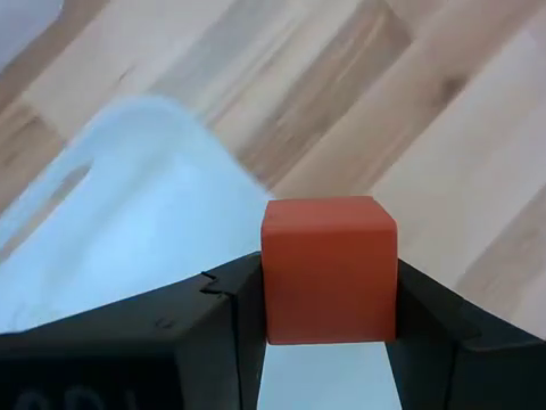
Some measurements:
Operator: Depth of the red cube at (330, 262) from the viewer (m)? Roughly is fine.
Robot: The red cube at (330, 262) has a depth from the camera of 0.08 m.
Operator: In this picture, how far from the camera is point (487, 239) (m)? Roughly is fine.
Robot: From where the picture was taken, point (487, 239) is about 0.25 m away.
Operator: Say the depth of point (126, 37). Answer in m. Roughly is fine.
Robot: The distance from the camera to point (126, 37) comes out to 0.21 m.
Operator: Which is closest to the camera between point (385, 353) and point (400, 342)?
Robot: Between point (385, 353) and point (400, 342), the one more in the foreground is point (400, 342).
